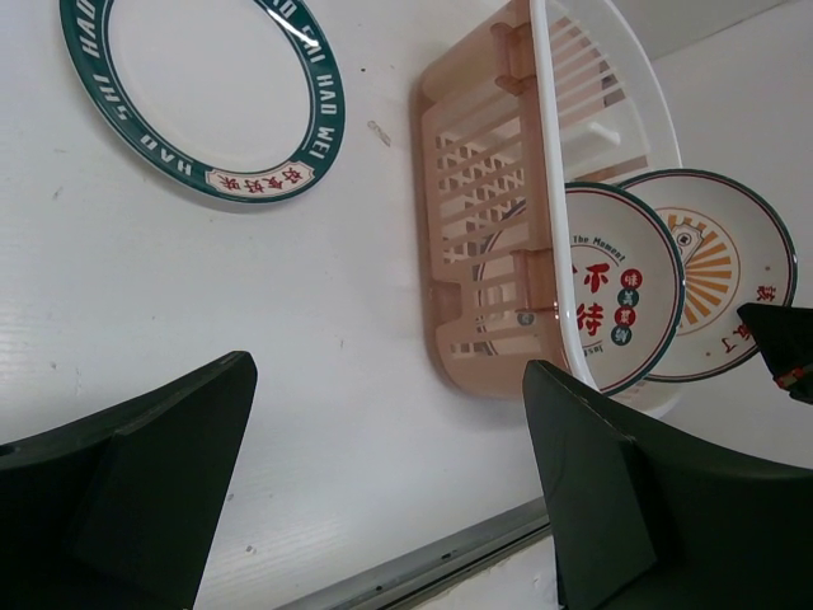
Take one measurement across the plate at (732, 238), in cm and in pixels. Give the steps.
Actual span ≈ 18.0 cm
Opposite edges: (701, 171), (730, 368)
Span in pixels = √((730 - 701)² + (368 - 171)²) = 199 px
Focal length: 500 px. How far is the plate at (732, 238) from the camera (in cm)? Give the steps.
Distance = focal length · actual span / span in pixels = 500 · 18.0 / 199 = 45.2 cm
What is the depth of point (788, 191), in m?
0.75
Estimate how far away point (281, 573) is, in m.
0.35
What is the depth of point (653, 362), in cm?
39.7
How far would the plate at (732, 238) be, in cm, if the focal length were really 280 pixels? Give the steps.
Distance = focal length · actual span / span in pixels = 280 · 18.0 / 199 = 25.3 cm
